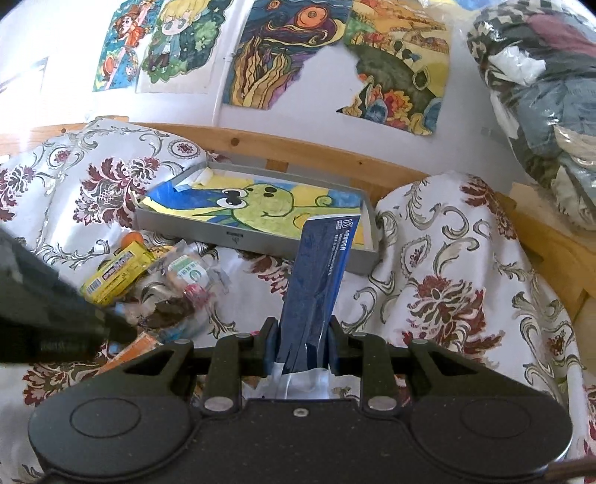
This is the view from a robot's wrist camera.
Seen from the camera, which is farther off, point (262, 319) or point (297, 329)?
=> point (262, 319)
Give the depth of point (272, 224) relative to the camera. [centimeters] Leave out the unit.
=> 43.7
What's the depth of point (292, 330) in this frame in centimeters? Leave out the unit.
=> 13.0
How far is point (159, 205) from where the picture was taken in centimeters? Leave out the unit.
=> 40.6
